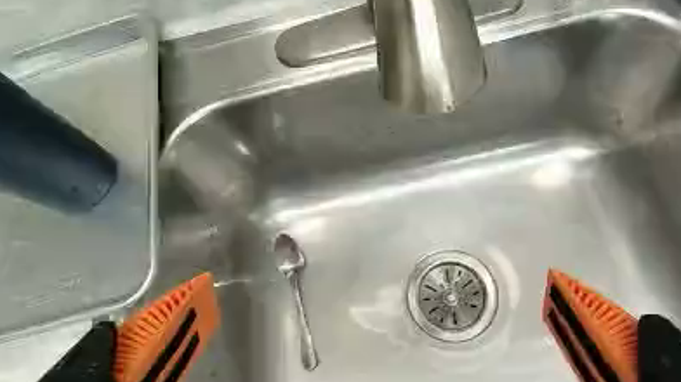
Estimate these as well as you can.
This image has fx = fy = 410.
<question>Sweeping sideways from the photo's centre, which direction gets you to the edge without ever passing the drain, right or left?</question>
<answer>left</answer>
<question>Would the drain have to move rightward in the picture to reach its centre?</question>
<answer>no</answer>
